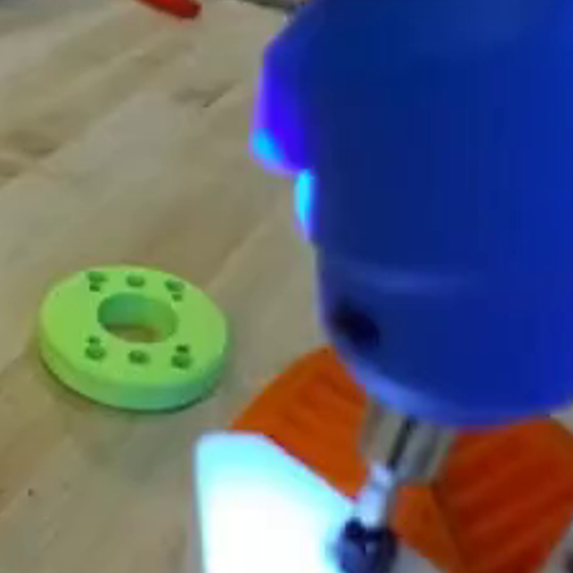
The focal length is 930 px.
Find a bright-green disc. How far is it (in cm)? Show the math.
Pixel: (134, 341)
Opposite edges: (37, 337), (228, 337)
Span in pixels = 228 - 37 = 191 px
Physical span ≈ 8.8 cm
Depth = focal length * physical span / span in pixels = 930 * 8.8 / 191 = 42.8 cm
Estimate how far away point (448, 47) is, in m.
0.081
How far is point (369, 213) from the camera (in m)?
0.095
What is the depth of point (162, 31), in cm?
78.0
